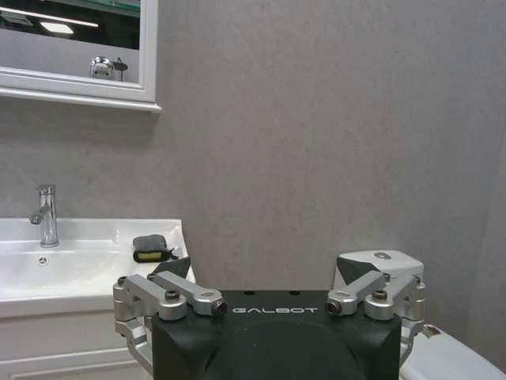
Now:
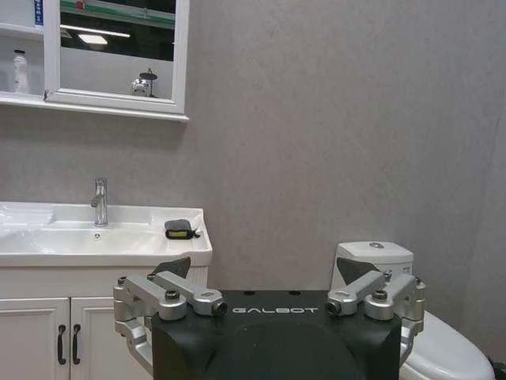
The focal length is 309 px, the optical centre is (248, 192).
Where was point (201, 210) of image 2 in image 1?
[178, 221]
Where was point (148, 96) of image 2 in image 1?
[109, 80]
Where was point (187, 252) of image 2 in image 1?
hidden
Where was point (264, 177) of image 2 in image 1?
[254, 180]
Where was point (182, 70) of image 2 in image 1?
[151, 46]
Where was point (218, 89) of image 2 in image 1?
[198, 73]
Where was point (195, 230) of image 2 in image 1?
[172, 250]
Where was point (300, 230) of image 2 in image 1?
[297, 241]
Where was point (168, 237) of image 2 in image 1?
[136, 260]
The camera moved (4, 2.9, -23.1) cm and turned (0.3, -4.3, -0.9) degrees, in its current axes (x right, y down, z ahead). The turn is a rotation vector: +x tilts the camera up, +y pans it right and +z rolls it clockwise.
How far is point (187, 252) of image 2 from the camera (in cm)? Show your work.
In image 1: hidden, so can't triangulate
Depth by eye: about 92.0 cm
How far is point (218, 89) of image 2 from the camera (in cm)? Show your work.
In image 1: (198, 73)
Lens distortion: small
Without the rotation = (198, 73) rotated by (-0.3, 4.3, 0.9) degrees = (223, 75)
Parallax in y = 75 - 89 = -14 px
Pixels from centre = 75 - 192 = -117 px
Depth = (focal length * move down - pixels from centre * move ahead) / parallax = (309 * 2.9 - (-117) * (-23.1)) / (-14) = (896.1 - 2702.7) / (-14) = -1806.6 / (-14) = 129.0 cm
